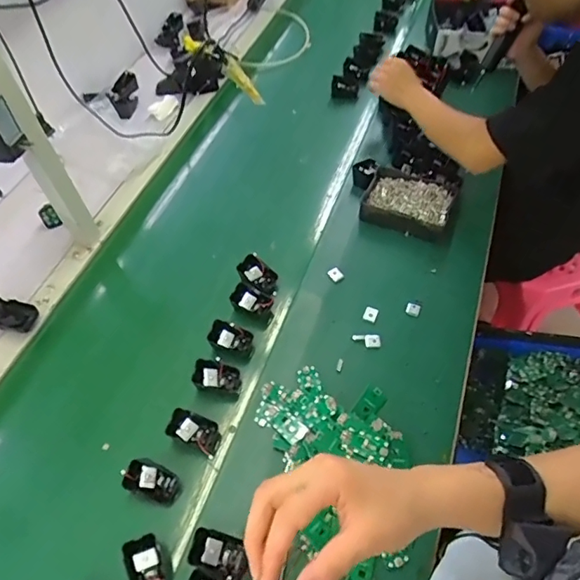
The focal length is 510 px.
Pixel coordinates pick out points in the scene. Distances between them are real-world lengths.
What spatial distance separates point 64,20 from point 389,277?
936 mm

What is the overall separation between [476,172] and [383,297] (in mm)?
311

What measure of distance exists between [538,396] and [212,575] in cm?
67.6

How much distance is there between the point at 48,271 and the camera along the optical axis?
3.133 ft

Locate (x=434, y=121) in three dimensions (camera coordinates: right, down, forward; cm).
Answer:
(27.5, -32.0, 96.3)

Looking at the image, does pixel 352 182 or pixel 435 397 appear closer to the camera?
pixel 435 397

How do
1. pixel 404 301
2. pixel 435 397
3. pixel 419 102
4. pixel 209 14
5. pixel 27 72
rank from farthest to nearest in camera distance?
pixel 209 14, pixel 27 72, pixel 419 102, pixel 404 301, pixel 435 397

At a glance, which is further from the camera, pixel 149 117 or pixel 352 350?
pixel 149 117

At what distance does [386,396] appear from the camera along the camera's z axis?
74.8 cm

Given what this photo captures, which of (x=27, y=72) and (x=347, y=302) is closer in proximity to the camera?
(x=347, y=302)

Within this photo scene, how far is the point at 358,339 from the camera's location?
32.22 inches

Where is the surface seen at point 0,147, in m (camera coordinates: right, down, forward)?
(-0.418, -0.206, 0.730)

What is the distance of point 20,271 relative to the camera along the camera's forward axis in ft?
3.166

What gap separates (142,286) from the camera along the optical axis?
100.3 centimetres

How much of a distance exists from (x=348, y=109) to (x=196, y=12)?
0.648 m

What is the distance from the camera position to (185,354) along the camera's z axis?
1.016 m

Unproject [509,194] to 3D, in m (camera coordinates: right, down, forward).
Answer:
(0.434, -0.188, 0.999)

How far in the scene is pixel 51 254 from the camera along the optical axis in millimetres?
978

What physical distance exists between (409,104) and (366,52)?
554 mm

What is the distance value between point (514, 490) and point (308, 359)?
1.539ft

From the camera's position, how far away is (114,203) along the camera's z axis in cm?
108.7

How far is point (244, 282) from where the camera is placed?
883mm

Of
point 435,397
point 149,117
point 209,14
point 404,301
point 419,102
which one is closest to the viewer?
point 435,397
